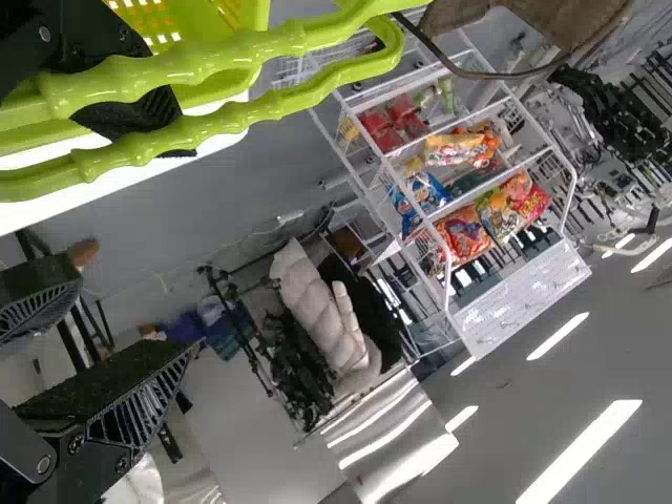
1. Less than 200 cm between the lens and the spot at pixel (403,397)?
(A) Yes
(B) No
B
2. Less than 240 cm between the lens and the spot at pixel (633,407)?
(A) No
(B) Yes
A
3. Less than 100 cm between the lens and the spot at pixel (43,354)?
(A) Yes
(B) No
B
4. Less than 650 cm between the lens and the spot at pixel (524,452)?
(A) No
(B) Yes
B
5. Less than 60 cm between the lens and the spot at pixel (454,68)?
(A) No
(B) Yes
A
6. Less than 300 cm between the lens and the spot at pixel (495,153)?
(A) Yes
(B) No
A
